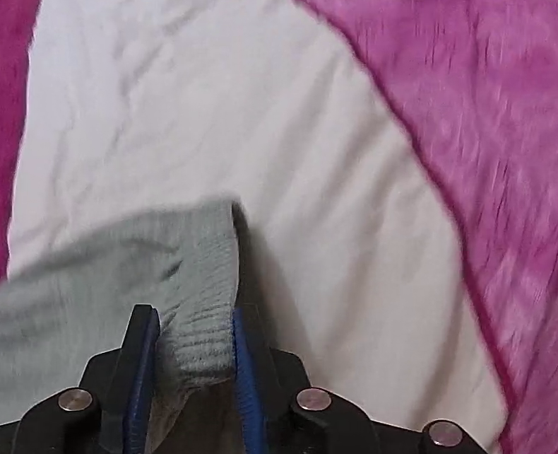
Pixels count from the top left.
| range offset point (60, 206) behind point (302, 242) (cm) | 5.2 |
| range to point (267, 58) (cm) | 30.8 |
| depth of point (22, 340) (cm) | 20.5 |
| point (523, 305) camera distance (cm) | 19.8 |
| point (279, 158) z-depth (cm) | 25.5 |
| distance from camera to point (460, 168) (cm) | 23.2 |
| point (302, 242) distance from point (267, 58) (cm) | 15.7 |
